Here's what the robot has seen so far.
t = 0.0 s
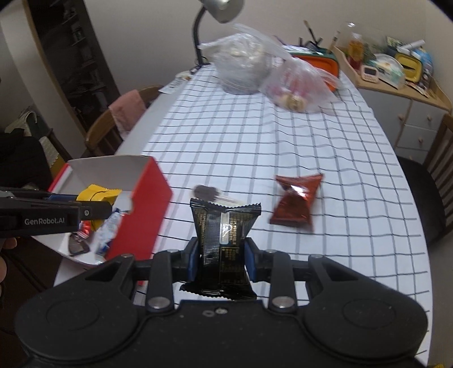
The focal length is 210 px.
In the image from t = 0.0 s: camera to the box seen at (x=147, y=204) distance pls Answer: 34.6 cm.
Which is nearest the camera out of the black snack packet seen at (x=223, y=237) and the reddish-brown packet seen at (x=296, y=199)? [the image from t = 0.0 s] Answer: The black snack packet.
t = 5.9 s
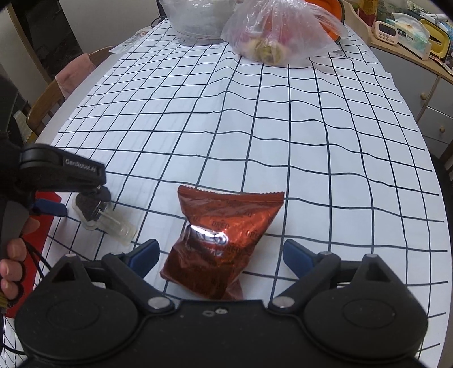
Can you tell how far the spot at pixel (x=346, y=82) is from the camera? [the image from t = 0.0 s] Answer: 63.5 cm.
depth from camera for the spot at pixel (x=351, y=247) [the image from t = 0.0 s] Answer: 30.1 cm.
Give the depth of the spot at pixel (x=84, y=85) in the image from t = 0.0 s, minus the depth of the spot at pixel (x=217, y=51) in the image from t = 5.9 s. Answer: 224.2 cm.
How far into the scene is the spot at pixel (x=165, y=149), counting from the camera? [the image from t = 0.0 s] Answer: 54.2 cm.
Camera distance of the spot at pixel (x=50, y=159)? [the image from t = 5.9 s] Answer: 10.9 cm.
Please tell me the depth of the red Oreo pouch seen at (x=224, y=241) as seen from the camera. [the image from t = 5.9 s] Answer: 13.3 cm.
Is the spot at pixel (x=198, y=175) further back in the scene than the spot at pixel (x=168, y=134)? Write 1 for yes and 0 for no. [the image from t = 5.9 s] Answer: 0
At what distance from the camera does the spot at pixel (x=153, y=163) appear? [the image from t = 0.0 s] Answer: 35.7 cm.
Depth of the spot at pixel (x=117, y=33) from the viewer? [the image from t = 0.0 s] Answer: 81.2 cm.
